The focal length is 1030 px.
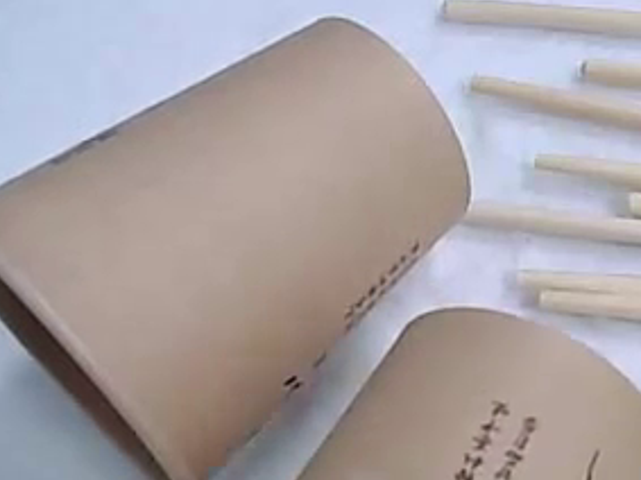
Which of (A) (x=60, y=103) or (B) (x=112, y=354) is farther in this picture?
(A) (x=60, y=103)

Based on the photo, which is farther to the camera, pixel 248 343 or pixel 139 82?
pixel 139 82

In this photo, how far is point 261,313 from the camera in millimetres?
174

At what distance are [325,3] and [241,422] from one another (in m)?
0.120

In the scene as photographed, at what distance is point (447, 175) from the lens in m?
0.198

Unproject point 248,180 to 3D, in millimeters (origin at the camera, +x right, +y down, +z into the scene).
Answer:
(-12, -10, 178)

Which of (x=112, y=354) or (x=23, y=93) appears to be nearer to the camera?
(x=112, y=354)

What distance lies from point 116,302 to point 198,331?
0.014 meters

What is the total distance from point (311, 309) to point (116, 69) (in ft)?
0.351

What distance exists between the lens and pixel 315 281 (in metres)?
0.180

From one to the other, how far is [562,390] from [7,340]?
13.0 centimetres

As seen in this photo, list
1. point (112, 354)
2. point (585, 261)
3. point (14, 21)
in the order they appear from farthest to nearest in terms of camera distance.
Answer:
point (14, 21) → point (585, 261) → point (112, 354)

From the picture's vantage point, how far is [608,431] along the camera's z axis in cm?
15.4

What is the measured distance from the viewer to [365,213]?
186 mm

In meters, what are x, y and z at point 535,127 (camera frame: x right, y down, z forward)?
(0.048, -0.025, 0.229)

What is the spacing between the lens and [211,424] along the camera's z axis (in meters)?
0.171

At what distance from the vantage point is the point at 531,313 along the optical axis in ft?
0.684

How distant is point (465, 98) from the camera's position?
0.237m

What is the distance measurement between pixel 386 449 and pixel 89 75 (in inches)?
5.89

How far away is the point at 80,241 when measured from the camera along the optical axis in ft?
0.543

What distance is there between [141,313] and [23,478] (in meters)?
0.072

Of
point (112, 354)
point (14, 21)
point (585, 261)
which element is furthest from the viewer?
point (14, 21)

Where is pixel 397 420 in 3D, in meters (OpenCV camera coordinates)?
(0.011, 0.026, 0.149)
